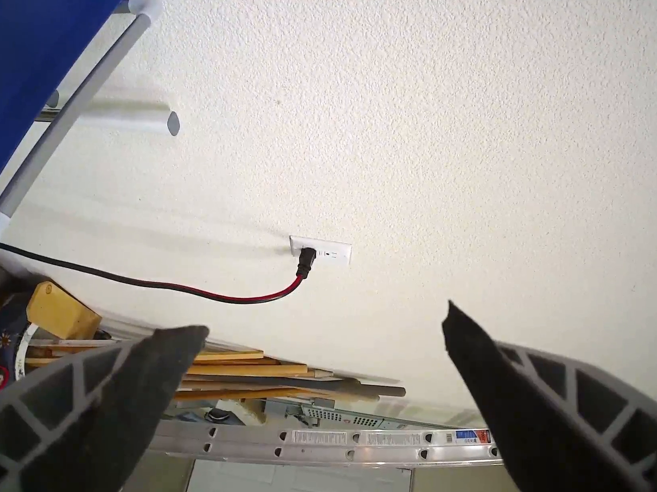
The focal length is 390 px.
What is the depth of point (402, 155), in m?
0.498
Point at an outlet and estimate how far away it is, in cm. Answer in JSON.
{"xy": [320, 252], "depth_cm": 73.2}
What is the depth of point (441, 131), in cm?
45.6
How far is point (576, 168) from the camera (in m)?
0.458
